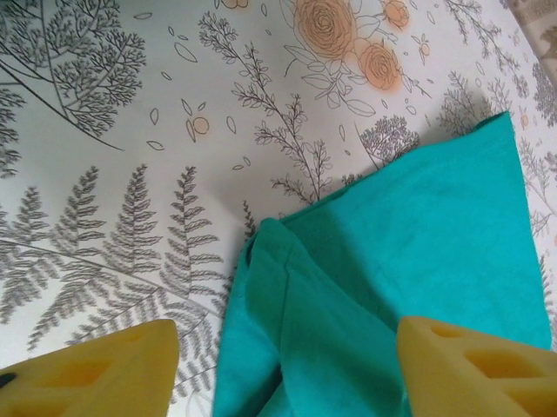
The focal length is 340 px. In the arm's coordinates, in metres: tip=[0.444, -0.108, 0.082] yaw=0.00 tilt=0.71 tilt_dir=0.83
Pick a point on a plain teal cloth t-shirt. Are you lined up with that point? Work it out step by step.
Plain teal cloth t-shirt: at (426, 238)
Where the gripper would land if lowered vertically: (214, 293)
Gap right in the image ≈ 0.134 m
Gap up in the image ≈ 0.020 m
Image right, in the arm's axes = (cos(yaw), sin(yaw)) = (cos(0.00), sin(0.00)) = (1.000, 0.000)
Image up, in the arm's axes = (-sin(yaw), cos(yaw)) = (0.000, 1.000)
Move = gap right × image right + gap up × image up = 0.134 × (1.000, 0.000) + 0.020 × (0.000, 1.000) = (0.134, 0.020) m
New position = tip + move = (0.444, -0.108) + (0.134, 0.020) = (0.578, -0.088) m
Length of the move = √(0.134² + 0.020²) = 0.135 m
Lined up (within 0.02 m)? 0.135 ≥ 0.02, so no
